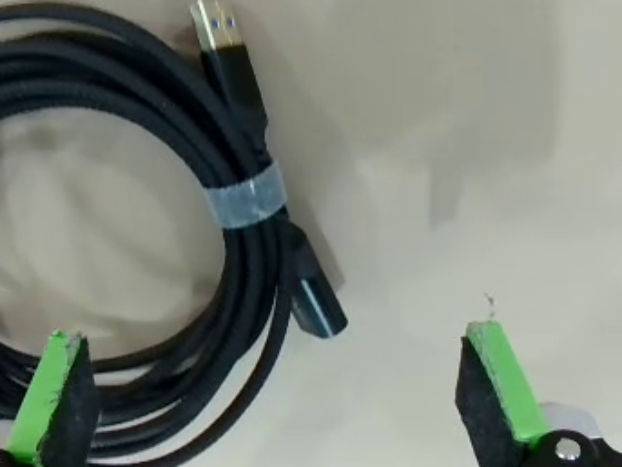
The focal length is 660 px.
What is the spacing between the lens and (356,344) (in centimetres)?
20.3

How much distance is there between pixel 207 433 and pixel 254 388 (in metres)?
0.02

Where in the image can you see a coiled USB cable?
(89, 225)

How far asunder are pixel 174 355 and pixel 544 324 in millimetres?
119

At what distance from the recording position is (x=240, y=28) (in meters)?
0.16

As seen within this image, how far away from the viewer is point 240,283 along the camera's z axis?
6.64 inches

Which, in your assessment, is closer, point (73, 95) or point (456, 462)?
point (73, 95)

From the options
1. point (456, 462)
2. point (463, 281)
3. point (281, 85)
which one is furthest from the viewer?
point (456, 462)

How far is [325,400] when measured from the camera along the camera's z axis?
210mm

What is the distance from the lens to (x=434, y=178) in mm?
185

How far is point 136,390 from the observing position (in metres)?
0.19

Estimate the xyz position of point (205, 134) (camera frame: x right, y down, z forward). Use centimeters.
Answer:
(-2.5, -2.3, 15.2)

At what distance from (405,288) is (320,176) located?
0.04 meters

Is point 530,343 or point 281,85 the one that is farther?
point 530,343

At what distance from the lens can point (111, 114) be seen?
0.15 metres

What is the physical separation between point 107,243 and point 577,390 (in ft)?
0.55

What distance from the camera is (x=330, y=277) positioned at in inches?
7.60

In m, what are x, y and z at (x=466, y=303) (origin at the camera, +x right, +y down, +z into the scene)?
(0.049, 0.022, 0.202)
